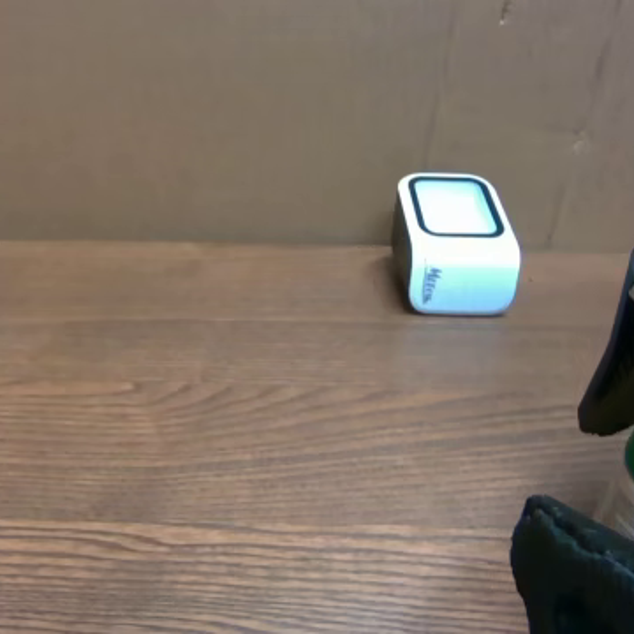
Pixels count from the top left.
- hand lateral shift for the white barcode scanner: right by 18.1 cm
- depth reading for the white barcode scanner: 47.2 cm
